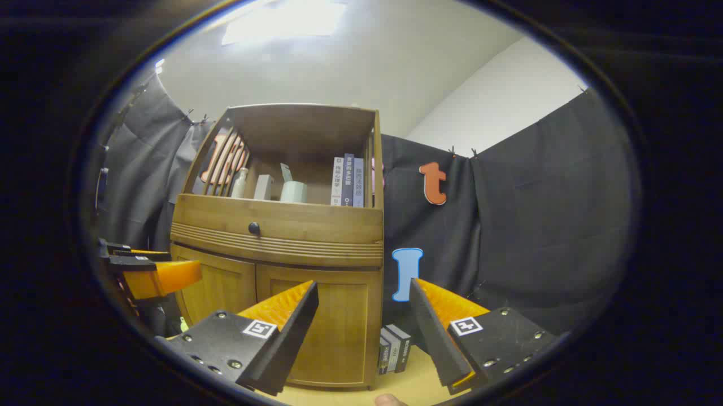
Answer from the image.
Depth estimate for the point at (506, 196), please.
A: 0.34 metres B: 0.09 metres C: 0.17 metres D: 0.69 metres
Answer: D
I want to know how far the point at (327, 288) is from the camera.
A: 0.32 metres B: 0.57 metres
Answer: A
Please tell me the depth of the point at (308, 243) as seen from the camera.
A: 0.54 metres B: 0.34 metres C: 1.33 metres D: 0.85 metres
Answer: B
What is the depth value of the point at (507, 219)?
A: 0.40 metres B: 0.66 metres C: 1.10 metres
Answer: B
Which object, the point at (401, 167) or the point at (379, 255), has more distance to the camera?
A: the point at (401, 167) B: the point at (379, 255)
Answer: A
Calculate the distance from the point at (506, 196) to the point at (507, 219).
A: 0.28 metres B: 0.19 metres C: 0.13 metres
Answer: C
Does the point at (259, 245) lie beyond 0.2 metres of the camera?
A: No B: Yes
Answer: B
